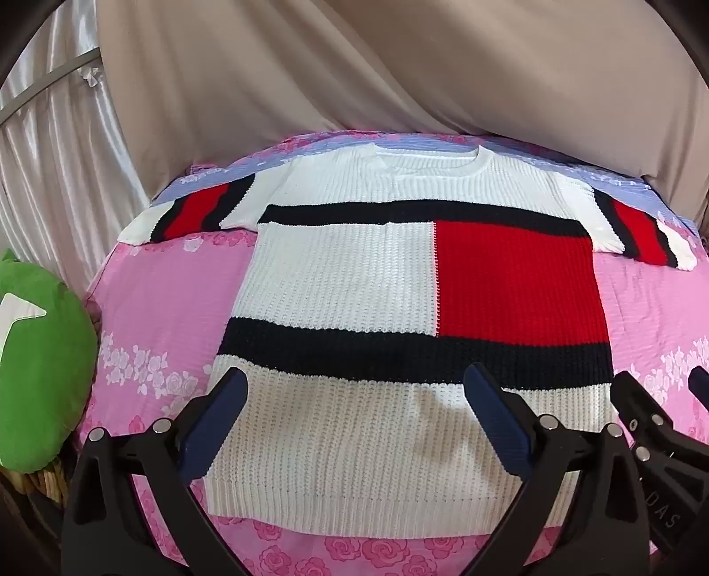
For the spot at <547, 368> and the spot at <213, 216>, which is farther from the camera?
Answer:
the spot at <213, 216>
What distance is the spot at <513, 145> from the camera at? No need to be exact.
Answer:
around 48 cm
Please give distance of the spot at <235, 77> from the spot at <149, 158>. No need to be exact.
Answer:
around 28 cm
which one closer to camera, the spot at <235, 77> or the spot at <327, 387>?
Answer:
the spot at <327, 387>
